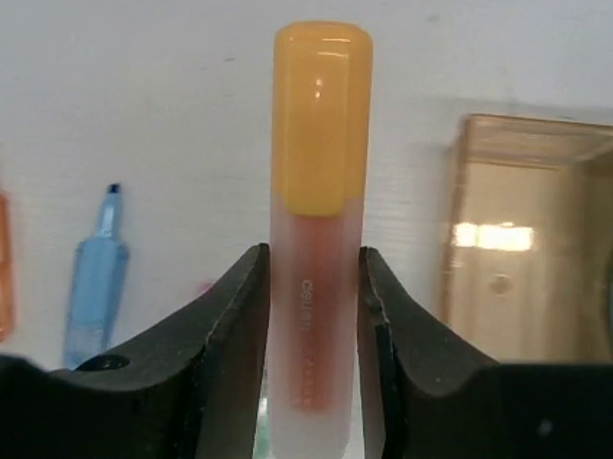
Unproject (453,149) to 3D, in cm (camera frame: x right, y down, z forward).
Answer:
(8.5, -4.6, 32.0)

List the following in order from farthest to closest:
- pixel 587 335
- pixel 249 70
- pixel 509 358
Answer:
pixel 249 70 → pixel 509 358 → pixel 587 335

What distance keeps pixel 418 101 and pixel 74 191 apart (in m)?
0.205

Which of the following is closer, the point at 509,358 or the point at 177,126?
the point at 509,358

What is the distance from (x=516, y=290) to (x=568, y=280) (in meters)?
0.028

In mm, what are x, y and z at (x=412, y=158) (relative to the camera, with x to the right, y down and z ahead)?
(61, -41, 321)

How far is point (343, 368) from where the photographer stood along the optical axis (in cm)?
16.1

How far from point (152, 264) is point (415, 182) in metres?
0.157

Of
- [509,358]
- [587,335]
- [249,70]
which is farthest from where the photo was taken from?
[249,70]

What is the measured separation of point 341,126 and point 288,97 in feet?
0.048

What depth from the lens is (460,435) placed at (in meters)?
0.046

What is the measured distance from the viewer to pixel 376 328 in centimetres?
9.4

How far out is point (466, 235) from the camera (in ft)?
1.035

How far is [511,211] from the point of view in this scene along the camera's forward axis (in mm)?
315

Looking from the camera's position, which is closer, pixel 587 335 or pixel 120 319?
pixel 587 335

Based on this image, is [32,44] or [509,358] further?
[32,44]

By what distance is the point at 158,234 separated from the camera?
1.077 feet

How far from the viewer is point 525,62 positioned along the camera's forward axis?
0.320 m

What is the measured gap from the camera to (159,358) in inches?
3.17

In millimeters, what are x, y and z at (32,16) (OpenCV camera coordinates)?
(-164, -128, 339)

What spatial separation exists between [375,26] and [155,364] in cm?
29.1

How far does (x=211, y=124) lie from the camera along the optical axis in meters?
0.329

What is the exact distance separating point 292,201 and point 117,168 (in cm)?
22.0
